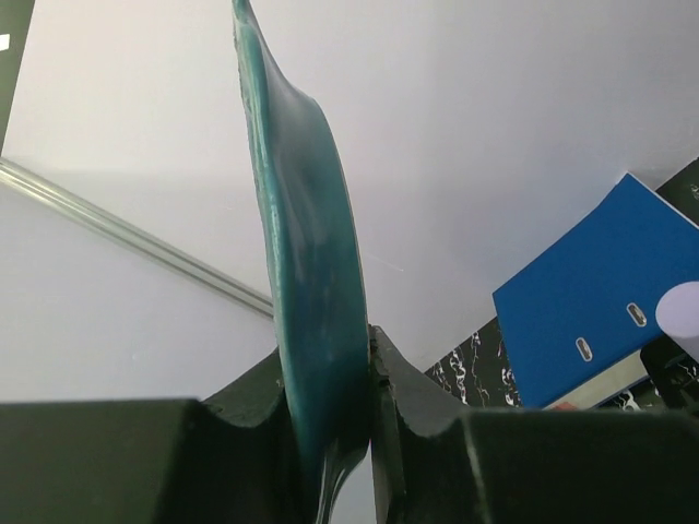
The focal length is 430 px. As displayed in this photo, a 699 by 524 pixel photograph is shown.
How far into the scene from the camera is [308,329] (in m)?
0.086

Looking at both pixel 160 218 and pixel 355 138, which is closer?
pixel 355 138

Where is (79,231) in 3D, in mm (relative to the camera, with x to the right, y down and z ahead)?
(-474, -59, 736)

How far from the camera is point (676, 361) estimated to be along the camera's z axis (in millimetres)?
532

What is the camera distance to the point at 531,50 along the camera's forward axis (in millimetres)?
587

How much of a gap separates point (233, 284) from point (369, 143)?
0.392 meters

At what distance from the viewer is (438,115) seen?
2.122 ft

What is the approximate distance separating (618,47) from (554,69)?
0.276 ft

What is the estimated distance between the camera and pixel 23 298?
2.019 feet

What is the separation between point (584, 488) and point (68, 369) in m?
0.710

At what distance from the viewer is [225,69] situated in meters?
0.617

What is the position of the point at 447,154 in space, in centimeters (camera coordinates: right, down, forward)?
(15.5, -17.9, 68.4)

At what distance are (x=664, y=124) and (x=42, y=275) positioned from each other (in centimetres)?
98.1

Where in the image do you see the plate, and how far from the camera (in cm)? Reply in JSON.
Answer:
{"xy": [300, 273], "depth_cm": 8.4}

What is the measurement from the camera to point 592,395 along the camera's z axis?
583 mm

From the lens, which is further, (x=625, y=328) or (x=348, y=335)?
(x=625, y=328)

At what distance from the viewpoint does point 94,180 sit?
0.742 m
